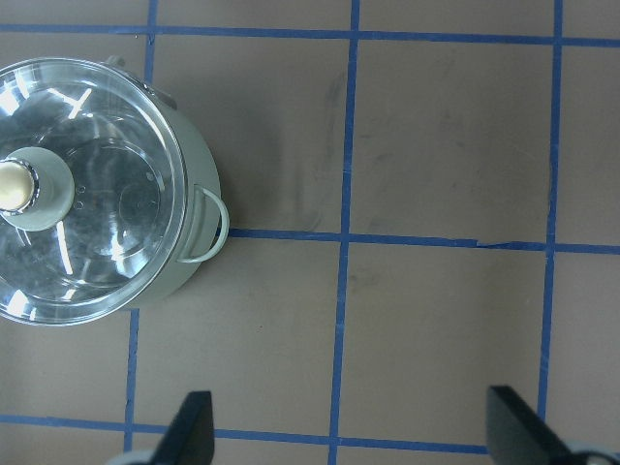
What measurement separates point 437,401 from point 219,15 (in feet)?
1.688

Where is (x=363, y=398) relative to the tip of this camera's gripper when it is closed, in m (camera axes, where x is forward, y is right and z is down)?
(0.357, 0.044, 0.135)

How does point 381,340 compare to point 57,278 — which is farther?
point 381,340

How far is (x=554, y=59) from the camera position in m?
0.508

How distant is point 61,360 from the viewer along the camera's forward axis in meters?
0.533

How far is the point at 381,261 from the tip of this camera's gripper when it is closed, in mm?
363

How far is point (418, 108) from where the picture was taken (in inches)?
20.26

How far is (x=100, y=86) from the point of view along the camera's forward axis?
405 mm

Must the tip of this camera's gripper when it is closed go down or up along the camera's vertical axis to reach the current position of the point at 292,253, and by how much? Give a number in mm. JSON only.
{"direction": "up", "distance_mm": 32}

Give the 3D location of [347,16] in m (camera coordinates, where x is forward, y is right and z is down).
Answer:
(0.518, 0.036, -0.246)

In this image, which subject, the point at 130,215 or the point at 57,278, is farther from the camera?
the point at 130,215

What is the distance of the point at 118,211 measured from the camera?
1.474 feet

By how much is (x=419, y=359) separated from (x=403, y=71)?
0.333m

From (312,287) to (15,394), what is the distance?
381mm

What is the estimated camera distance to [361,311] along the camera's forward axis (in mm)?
517

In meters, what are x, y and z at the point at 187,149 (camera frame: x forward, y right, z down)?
(0.401, -0.115, -0.072)

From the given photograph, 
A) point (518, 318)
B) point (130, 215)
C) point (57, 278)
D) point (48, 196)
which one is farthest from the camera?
point (518, 318)

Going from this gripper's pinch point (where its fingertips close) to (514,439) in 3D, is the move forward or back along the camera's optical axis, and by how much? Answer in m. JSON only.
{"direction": "back", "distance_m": 0.036}

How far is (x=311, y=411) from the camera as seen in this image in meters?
0.519

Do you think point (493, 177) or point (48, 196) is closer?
point (48, 196)

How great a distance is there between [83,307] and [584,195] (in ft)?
1.751

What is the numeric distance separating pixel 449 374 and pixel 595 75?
379 mm

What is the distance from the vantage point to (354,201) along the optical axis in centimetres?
51.8

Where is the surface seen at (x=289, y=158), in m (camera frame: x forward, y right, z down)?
(0.521, -0.031, -0.083)

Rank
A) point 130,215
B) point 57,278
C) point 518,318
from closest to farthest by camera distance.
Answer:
point 57,278, point 130,215, point 518,318

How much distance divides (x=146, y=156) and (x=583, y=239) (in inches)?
19.07

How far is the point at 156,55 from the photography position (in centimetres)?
52.8
